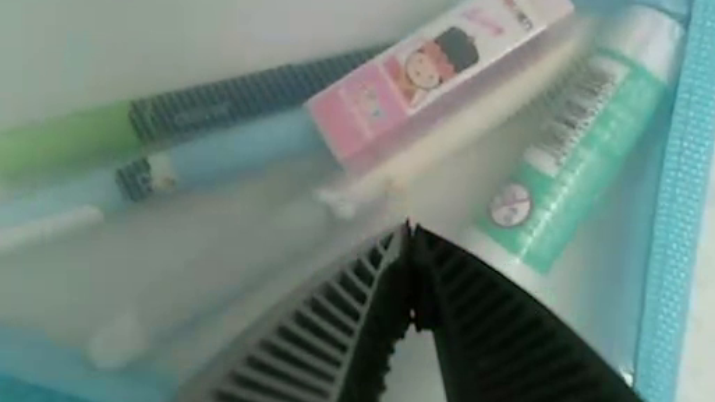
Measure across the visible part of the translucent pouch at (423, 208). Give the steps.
Physical size: about 15.7 cm
Endpoints: (86, 164), (695, 245)
Size in pixels = sqrt((695 - 86)^2 + (245 - 164)^2) = 614 px
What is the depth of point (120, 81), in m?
0.177
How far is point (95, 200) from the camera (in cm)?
16.7
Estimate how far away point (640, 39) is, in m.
0.157
